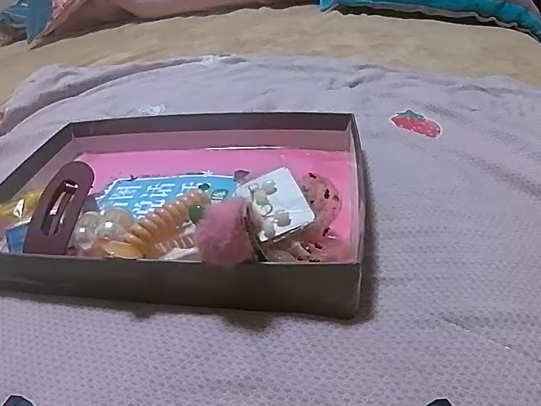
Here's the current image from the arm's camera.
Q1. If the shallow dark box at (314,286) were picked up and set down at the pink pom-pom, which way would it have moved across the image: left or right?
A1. left

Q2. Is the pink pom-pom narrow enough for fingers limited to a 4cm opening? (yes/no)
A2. yes

